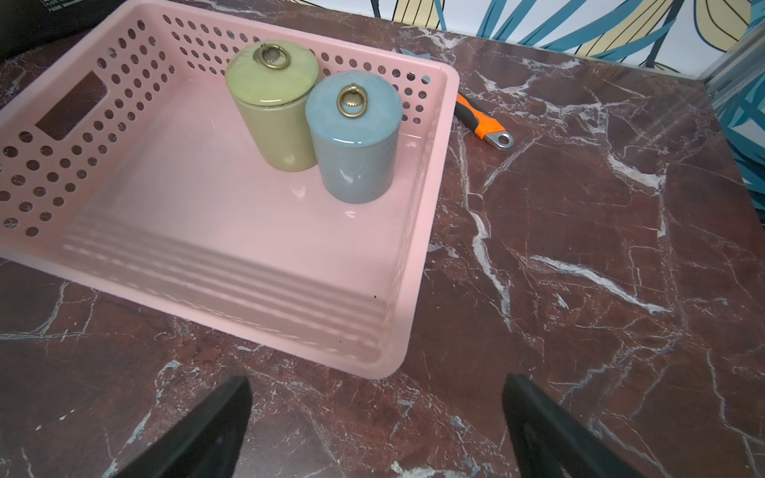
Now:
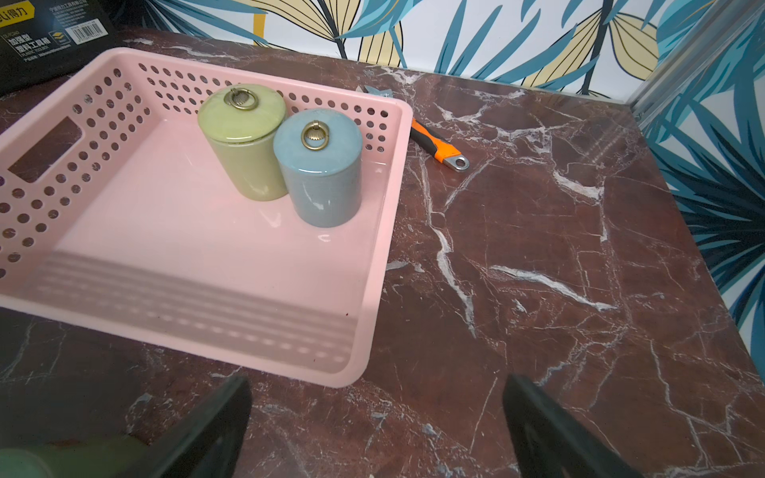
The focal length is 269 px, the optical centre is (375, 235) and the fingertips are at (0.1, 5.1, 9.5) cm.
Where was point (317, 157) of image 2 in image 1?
[352, 126]
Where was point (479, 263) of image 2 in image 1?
[518, 252]
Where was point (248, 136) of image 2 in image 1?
[277, 99]
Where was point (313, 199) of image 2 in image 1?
[344, 172]
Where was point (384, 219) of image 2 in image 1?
[426, 199]
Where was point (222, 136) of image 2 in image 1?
[251, 97]
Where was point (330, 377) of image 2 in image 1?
[362, 367]
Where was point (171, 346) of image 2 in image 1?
[195, 320]
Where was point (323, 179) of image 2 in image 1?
[357, 151]
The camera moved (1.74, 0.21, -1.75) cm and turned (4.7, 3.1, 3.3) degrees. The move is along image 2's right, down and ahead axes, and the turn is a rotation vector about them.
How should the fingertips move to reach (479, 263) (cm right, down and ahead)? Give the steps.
Same point in image 1: (518, 252)
Lens distortion: small
With the camera's turn undone = (518, 252) rotated by (-4.7, -3.1, -3.3) degrees = (502, 266)
Parallax in x = 502 − 479 = 23 px
Pixels from centre = 502 − 375 = 127 px
Depth = (focal length × move right − pixels from centre × move ahead) / parallax = (269 × 1.74 − 127 × (-1.75)) / 23 = (468.06 − (-222.25)) / 23 = 690.31 / 23 = 30.0 cm
Right of the camera = (x − centre x) × depth / focal length = (479 − 375) × 30.0 / 269 = 11.6 cm
Down from the camera = (y − centre y) × depth / focal length = (263 − 235) × 30.0 / 269 = 3.1 cm
From the fingertips = (right, down, depth) − fingertips = (11.6, 3.1, 30.0) − (0.1, 5.1, 9.5) = (11.5, -2.0, 20.5) cm
Between the fingers? no
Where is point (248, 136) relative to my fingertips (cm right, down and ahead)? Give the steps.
Same point in image 1: (277, 99)
Lens distortion: small, but non-square pixels can throw off triangulation
Depth ≈ 23.8 cm
Right of the camera ≈ -11.3 cm
Down from the camera ≈ -8.2 cm
From the fingertips = (right, down, depth) − fingertips = (-11.3, -8.2, 23.8) − (0.1, 5.1, 9.5) = (-11.4, -13.3, 14.3) cm
Between the fingers? no
